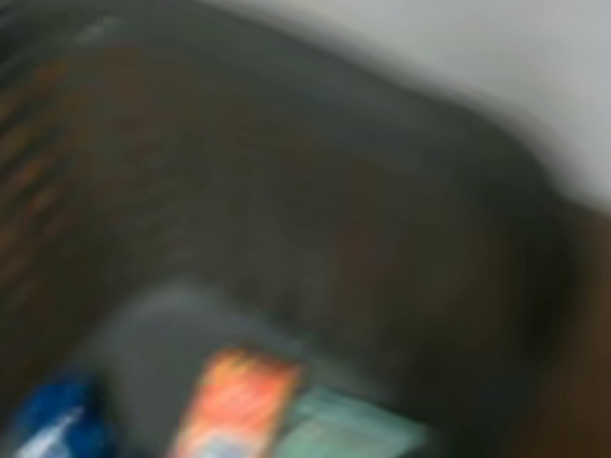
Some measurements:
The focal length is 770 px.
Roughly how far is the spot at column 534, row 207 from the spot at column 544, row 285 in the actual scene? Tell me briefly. The spot at column 534, row 207 and the spot at column 544, row 285 are 31 millimeters apart.
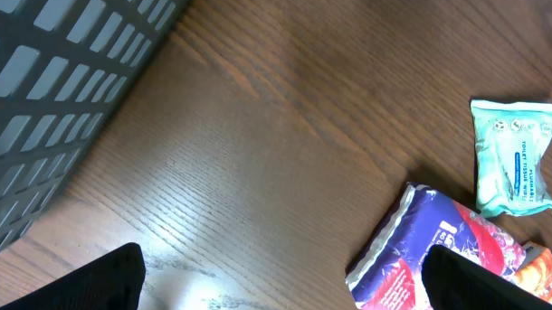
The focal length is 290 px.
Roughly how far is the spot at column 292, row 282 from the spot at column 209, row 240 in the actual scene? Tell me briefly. The spot at column 292, row 282 and the spot at column 209, row 240 are 101 millimeters apart.
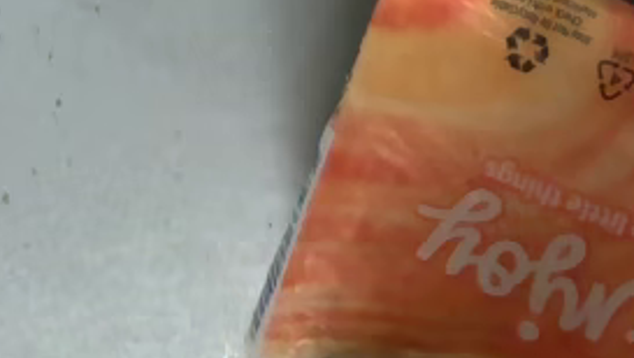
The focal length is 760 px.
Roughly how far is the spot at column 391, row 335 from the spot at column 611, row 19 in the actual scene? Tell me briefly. The spot at column 391, row 335 and the spot at column 611, row 19 are 42 millimeters apart.
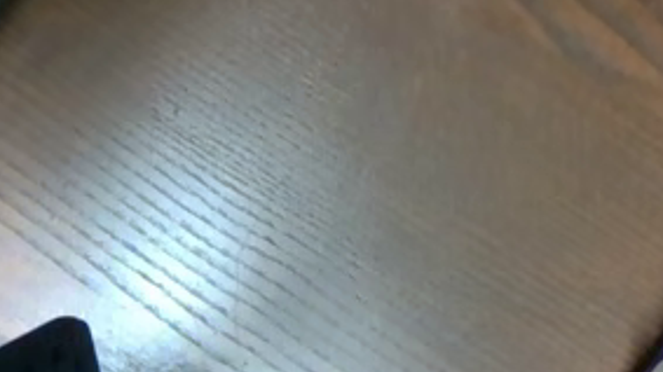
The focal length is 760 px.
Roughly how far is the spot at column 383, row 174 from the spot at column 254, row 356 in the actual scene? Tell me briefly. The spot at column 383, row 174 and the spot at column 254, row 356 are 92 millimeters apart.
